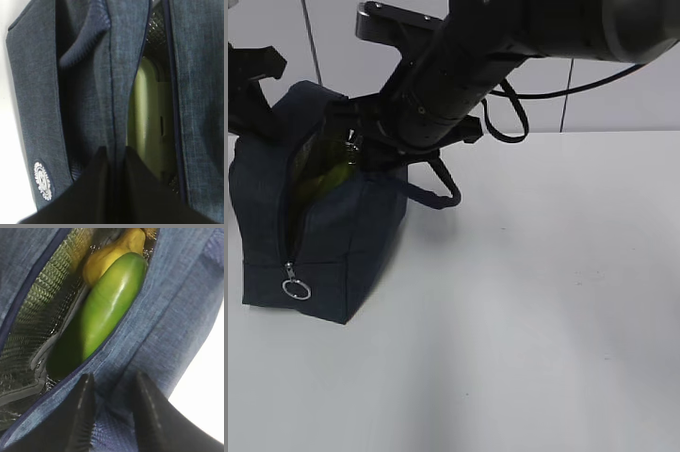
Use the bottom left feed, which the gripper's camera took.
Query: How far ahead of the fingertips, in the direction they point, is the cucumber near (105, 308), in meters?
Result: ~0.119 m
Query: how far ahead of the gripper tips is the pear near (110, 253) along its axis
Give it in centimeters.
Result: ~15.2 cm
